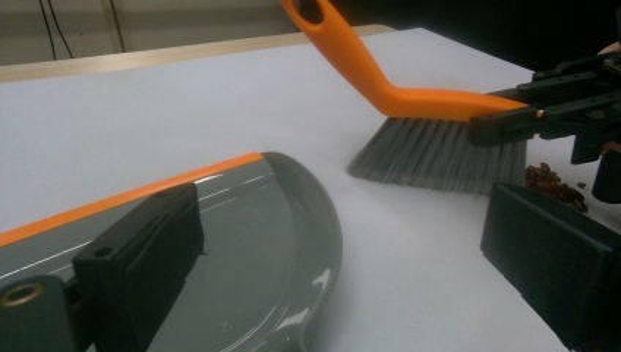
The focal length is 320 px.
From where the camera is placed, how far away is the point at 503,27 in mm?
756

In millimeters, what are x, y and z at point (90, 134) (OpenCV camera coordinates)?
(-180, -34, 257)

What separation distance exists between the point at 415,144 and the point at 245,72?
0.23m

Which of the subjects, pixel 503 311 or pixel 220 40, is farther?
pixel 220 40

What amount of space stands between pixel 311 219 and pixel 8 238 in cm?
16.6

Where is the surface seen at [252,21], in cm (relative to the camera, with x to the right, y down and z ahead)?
(-28.0, -74.6, 152.5)

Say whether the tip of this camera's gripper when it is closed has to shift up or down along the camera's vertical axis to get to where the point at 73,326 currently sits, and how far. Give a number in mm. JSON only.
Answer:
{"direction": "down", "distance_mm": 17}

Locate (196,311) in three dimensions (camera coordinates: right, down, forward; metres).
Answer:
(-0.057, 0.068, 0.160)

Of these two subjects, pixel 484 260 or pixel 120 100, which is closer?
pixel 484 260

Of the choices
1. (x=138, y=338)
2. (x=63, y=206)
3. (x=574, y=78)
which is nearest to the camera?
(x=138, y=338)

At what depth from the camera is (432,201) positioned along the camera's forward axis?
25.0cm

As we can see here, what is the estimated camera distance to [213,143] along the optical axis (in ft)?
0.88

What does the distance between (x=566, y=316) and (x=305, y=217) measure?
15.5 centimetres

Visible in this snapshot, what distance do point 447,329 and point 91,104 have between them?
1.091 feet

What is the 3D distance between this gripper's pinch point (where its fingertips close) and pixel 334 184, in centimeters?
13.8

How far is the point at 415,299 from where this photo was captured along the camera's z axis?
0.599 feet

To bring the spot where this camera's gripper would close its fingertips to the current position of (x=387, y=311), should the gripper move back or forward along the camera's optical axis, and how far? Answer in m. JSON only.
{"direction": "forward", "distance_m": 0.062}

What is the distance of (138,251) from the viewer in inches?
2.49

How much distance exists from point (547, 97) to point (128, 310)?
0.27 m

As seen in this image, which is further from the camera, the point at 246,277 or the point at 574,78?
the point at 574,78

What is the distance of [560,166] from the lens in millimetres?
314

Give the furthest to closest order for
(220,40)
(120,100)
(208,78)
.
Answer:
(220,40) > (208,78) > (120,100)

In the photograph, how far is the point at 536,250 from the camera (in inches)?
2.87

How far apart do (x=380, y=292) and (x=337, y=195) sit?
8.0 centimetres

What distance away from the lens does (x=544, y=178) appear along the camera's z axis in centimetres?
28.5

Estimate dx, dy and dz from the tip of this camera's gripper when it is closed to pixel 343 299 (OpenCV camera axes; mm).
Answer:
(9, 61, 63)

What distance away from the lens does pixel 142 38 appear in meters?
1.31
